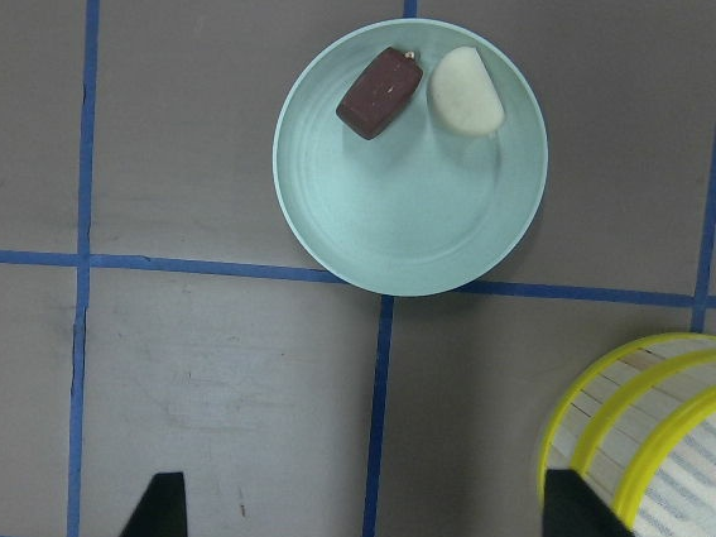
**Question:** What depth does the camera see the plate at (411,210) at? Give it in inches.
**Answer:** Approximately 17.8 inches.

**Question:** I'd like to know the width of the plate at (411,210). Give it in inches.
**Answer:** Approximately 7.9 inches.

